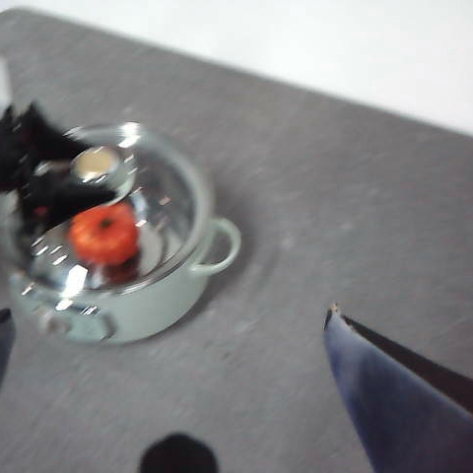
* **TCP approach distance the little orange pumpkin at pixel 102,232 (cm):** 34.8
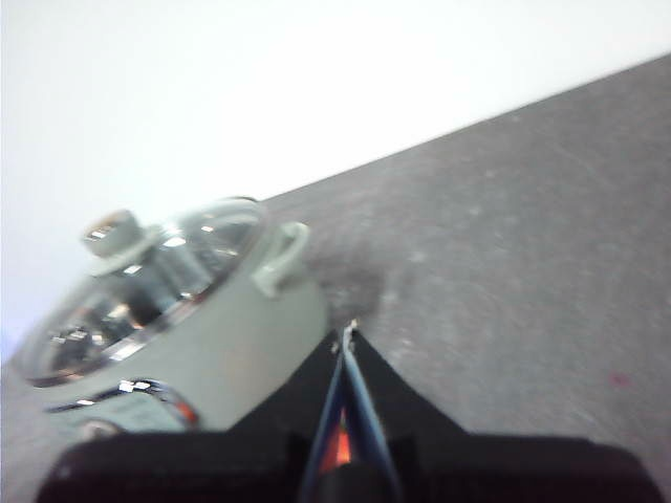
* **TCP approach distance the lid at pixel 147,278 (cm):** 27.4
